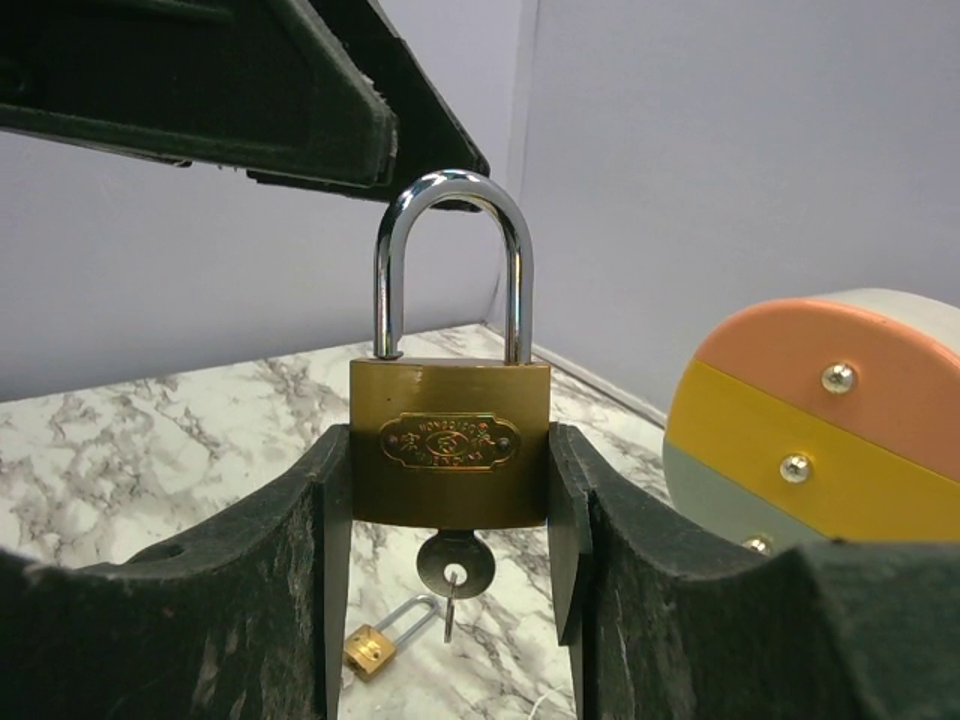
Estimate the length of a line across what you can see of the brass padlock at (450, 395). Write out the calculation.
Real size ~ 8.3 cm
Edges: (450, 170), (450, 528)
Apparent size = 528 - 170 = 358 px
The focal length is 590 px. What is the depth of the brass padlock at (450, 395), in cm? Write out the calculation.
Depth = focal length * real size / apparent size = 590 * 8.3 / 358 = 13.7 cm
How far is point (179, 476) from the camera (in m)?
0.520
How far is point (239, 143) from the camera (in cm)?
10.3
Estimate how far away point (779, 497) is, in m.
0.445
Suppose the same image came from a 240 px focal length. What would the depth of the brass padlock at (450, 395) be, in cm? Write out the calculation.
Depth = focal length * real size / apparent size = 240 * 8.3 / 358 = 5.6 cm
